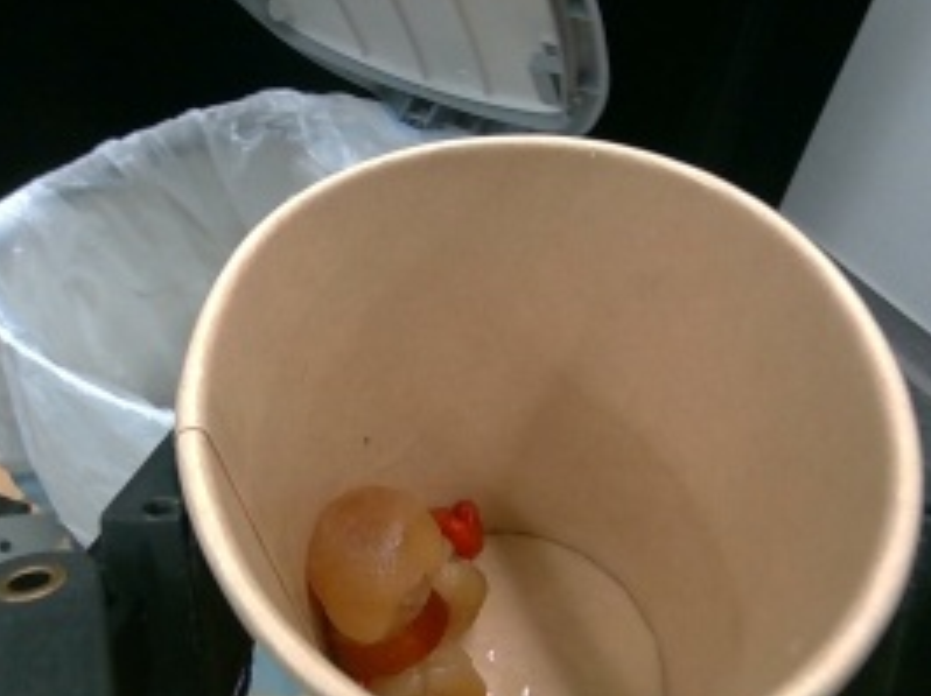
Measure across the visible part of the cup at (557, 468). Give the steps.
Actual span ≈ 6.7 cm
Opposite edges: (180, 468), (918, 468)
Apparent span = 918 − 180 = 738 px
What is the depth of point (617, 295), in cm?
11.3
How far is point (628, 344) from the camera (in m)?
0.12
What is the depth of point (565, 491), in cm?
16.0
